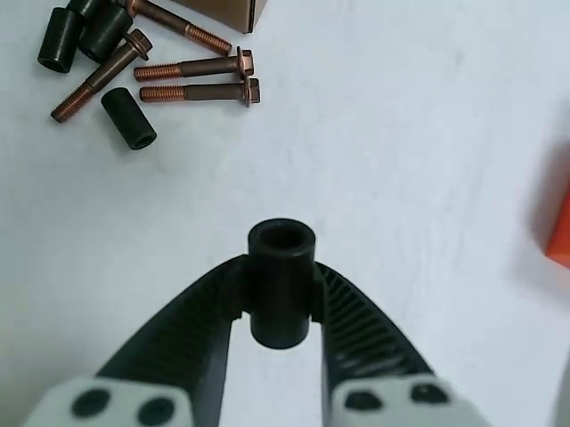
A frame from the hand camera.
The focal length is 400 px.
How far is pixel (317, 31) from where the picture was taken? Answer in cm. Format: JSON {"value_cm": 27.7}
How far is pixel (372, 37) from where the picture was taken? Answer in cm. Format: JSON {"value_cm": 28.1}
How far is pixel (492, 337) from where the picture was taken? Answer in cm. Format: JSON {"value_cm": 26.3}
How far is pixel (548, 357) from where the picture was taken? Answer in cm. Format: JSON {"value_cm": 26.6}
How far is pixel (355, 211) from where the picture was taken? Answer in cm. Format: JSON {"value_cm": 26.3}
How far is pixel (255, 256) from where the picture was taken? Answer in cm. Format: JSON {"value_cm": 12.6}
